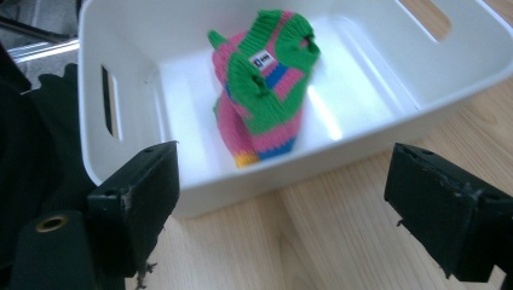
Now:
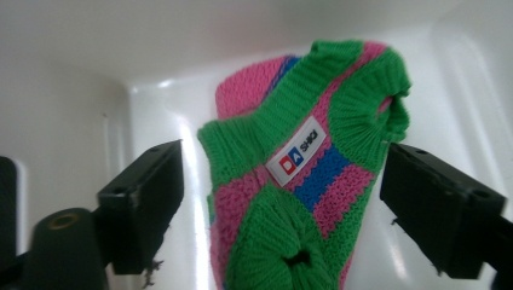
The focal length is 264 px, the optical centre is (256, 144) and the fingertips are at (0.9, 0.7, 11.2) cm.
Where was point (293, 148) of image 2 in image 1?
[256, 61]
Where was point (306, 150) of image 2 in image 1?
[264, 62]
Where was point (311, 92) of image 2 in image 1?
[262, 39]
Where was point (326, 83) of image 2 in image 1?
[269, 34]
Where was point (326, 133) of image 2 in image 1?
[274, 57]
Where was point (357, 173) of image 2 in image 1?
[294, 72]
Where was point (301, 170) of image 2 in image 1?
[263, 72]
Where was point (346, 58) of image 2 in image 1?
[275, 17]
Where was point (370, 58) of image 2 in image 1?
[288, 17]
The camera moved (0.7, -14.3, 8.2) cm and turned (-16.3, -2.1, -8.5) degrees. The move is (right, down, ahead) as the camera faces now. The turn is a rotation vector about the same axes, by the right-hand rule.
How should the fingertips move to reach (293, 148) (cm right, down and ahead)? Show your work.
In image 1: (256, 61)
Lens distortion: small
Without the rotation = (256, 61) rotated by (16.3, 2.1, 8.5) degrees = (287, -30)
Disparity in y = -30 − 148 = -178 px
Pixels from centre = -30 − 144 = -174 px
Depth = (focal length × move down − pixels from centre × move ahead) / disparity = (264 × (-14.3) − (-174) × 8.2) / (-178) = (-3775.2 − (-1426.8)) / (-178) = -2348.4 / (-178) = 13.2 cm
Right of the camera = (x − centre x) × depth / focal length = (293 − 256) × 13.2 / 264 = 1.8 cm
Down from the camera = (y − centre y) × depth / focal length = (148 − 144) × 13.2 / 264 = 0.2 cm
From the fingertips = (right, down, depth) − fingertips = (1.8, 0.2, 13.2) − (0.9, 0.7, 11.2) = (0.9, -0.5, 2.0) cm
Would closing now pinch that exact spot? no
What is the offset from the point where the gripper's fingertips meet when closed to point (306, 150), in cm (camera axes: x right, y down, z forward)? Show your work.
In image 1: (264, 62)
Lens distortion: small
Without the rotation = (264, 62) rotated by (16.3, 2.1, 8.5) degrees = (296, -28)
Disparity in y = -28 − 150 = -178 px
Pixels from centre = -28 − 144 = -172 px
Depth = (focal length × move down − pixels from centre × move ahead) / disparity = (264 × (-14.3) − (-172) × 8.2) / (-178) = (-3775.2 − (-1410.4)) / (-178) = -2364.8 / (-178) = 13.3 cm
Right of the camera = (x − centre x) × depth / focal length = (306 − 256) × 13.3 / 264 = 2.5 cm
Down from the camera = (y − centre y) × depth / focal length = (150 − 144) × 13.3 / 264 = 0.3 cm
From the fingertips = (right, down, depth) − fingertips = (2.5, 0.3, 13.3) − (0.9, 0.7, 11.2) = (1.6, -0.4, 2.1) cm
Would closing now pinch that exact spot? no
